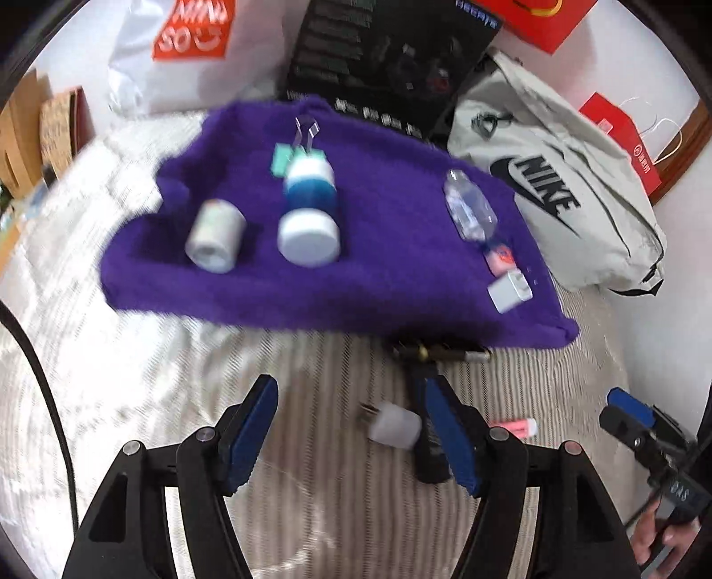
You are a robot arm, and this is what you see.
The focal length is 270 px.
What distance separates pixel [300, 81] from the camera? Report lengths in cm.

24.7 cm

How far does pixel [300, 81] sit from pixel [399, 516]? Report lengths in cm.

43.1 cm

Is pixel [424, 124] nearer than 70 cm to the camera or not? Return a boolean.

True

